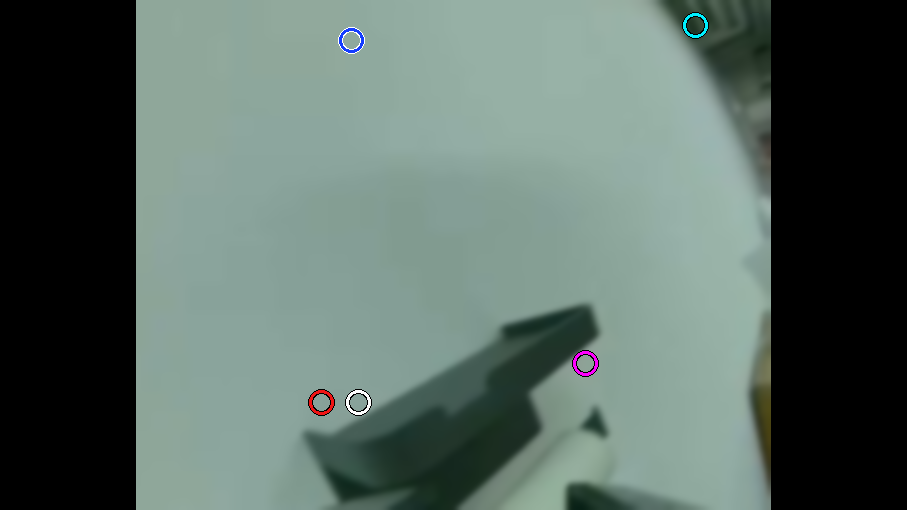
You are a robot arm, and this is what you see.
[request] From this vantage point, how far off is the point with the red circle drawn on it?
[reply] Around 0.209 meters.
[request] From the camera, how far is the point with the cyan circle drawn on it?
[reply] Around 2.545 meters.
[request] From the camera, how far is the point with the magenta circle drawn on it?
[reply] Around 0.370 meters.
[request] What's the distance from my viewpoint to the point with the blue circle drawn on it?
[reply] Around 0.320 meters.
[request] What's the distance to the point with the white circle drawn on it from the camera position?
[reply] Around 0.222 meters.
